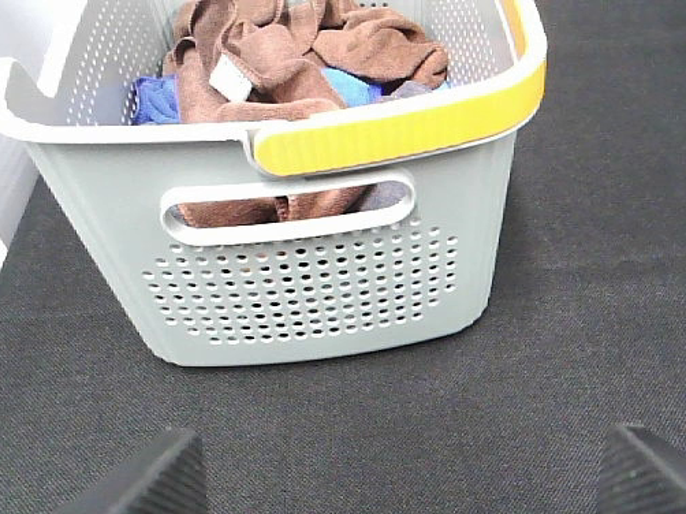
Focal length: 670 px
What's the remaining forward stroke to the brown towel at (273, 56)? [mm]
434 mm forward.
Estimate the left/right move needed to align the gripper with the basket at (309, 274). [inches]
It's 1.8 in to the left.
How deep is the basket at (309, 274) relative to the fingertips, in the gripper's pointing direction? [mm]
Looks like 247 mm.
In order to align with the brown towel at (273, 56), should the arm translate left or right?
Pretty sure it's left.
